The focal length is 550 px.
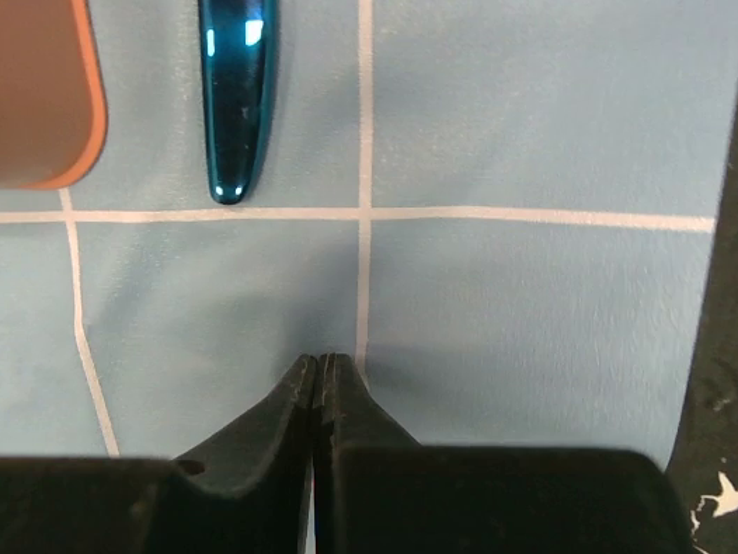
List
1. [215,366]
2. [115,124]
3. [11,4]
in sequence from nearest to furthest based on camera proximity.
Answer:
[11,4] → [115,124] → [215,366]

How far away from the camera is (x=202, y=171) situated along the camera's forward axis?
0.137m

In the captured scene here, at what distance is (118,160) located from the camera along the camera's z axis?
137 mm

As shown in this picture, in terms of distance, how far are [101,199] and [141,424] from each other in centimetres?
6.9

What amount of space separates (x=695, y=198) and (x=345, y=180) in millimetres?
80

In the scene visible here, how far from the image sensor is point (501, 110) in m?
0.127

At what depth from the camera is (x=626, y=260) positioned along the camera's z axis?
134 millimetres

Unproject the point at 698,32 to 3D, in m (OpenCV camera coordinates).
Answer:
(0.067, -0.050, 0.117)

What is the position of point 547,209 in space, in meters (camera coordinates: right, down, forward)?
(0.042, -0.016, 0.133)

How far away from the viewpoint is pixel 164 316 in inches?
5.99

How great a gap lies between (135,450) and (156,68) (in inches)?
4.43

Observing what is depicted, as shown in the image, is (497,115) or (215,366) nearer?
(497,115)

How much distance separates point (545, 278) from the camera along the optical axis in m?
0.139

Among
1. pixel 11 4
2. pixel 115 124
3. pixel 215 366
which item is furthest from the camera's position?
pixel 215 366

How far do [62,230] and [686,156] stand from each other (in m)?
0.155

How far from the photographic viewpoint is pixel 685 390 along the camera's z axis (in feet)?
0.469

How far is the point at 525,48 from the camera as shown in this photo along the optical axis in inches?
4.79

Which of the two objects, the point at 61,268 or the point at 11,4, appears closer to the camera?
the point at 11,4

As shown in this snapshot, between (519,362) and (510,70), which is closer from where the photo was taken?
(510,70)

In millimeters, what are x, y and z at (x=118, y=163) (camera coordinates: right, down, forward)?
(-63, -29, 137)

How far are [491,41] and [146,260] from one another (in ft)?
0.330

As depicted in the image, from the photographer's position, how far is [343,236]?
14.0 cm

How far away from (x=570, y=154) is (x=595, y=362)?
0.176 ft
